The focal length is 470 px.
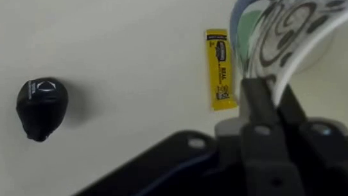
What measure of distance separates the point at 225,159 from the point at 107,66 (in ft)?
1.393

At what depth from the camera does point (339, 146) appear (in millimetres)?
121

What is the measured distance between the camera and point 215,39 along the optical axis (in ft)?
1.686

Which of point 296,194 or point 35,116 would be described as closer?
point 296,194

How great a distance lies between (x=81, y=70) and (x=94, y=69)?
1.5 cm

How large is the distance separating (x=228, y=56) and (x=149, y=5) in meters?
0.106

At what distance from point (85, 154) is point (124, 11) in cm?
21.5

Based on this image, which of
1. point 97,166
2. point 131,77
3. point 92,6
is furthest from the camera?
point 97,166

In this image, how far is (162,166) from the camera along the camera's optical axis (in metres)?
0.113

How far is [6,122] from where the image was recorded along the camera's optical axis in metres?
0.585

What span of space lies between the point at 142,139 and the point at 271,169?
508 millimetres

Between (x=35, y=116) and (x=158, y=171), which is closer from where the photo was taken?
(x=158, y=171)

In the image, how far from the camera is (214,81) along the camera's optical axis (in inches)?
21.55

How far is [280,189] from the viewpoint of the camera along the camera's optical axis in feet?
0.319

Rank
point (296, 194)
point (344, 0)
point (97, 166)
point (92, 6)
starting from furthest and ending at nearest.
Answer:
point (97, 166)
point (92, 6)
point (344, 0)
point (296, 194)

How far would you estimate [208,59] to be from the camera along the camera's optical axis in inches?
20.97

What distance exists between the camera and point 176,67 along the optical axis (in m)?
0.541

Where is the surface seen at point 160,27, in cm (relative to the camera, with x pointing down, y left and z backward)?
(-7.7, 1.4, -50.7)

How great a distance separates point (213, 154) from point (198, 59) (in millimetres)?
418

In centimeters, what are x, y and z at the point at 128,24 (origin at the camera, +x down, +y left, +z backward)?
(-7.9, 5.0, -50.5)

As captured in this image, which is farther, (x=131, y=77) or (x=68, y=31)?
(x=131, y=77)

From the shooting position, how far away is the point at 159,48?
20.63 inches

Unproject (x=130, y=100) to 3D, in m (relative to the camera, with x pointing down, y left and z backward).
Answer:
(0.002, 0.052, -0.569)
